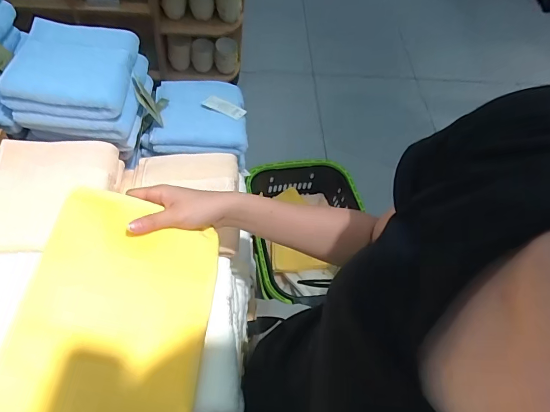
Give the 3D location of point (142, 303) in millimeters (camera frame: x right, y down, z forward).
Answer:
(-158, 115, 436)

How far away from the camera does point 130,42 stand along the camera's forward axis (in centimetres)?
59.9

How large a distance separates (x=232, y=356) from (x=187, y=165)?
1.002 feet

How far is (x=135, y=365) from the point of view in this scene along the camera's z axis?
0.362 metres

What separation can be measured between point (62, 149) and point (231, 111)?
11.67 inches

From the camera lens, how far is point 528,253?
212 millimetres

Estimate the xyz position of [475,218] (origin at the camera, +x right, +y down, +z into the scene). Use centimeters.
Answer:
(12.4, 0.7, 25.3)

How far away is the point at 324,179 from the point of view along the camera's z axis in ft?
4.607

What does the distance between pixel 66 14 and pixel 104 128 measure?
1.451 m

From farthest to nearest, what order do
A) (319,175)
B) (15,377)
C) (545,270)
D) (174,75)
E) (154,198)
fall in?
(174,75)
(319,175)
(154,198)
(15,377)
(545,270)

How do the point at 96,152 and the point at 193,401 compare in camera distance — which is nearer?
the point at 193,401

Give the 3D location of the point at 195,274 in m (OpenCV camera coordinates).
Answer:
(-0.099, 0.084, 0.455)

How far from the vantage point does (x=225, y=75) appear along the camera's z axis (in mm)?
2112

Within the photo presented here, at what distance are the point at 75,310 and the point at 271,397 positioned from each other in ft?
0.767

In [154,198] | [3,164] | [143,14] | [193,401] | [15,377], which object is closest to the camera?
[15,377]

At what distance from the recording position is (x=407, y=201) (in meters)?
0.315

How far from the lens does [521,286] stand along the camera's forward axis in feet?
0.678

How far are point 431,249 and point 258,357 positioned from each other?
347 mm

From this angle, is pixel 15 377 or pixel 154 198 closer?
pixel 15 377

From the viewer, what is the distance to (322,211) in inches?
18.93

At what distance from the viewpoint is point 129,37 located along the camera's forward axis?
600mm

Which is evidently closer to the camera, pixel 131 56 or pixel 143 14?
pixel 131 56

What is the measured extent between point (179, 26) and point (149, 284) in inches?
63.60
